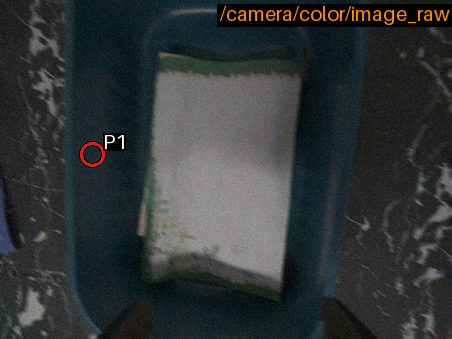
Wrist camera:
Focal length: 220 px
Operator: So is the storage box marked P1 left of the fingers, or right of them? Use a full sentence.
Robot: With respect to the fingers, the storage box marked P1 is located on the left.
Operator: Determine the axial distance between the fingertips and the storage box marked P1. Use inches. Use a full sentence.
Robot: The approach-axis offset between the TCP and the storage box marked P1 is 3.1 in.
